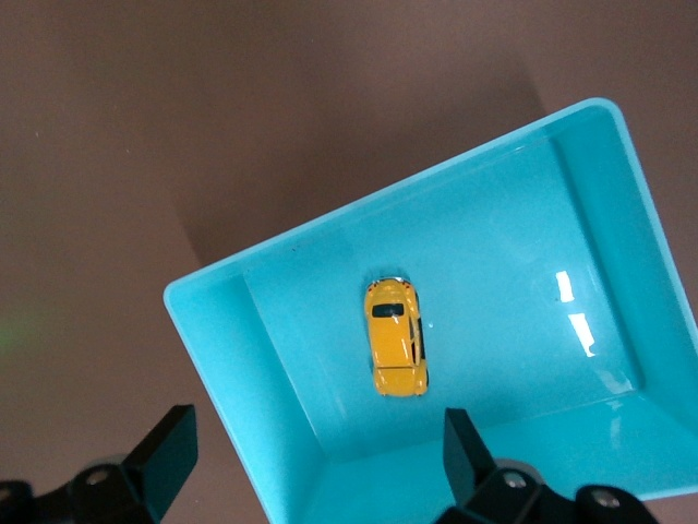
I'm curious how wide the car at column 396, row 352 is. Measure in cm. 4.3 centimetres
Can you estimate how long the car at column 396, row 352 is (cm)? 10.3 centimetres
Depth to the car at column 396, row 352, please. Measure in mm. 348 millimetres
